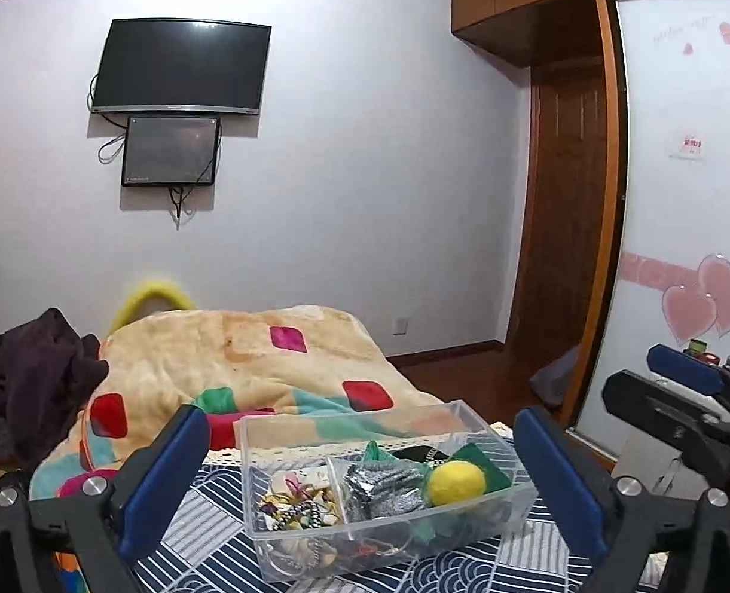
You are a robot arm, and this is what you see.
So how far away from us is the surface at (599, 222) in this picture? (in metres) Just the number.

1.72

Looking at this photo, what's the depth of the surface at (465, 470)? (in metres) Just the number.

0.26

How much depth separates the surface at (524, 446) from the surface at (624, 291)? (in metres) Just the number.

1.01

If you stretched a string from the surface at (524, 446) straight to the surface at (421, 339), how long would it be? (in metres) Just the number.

2.06

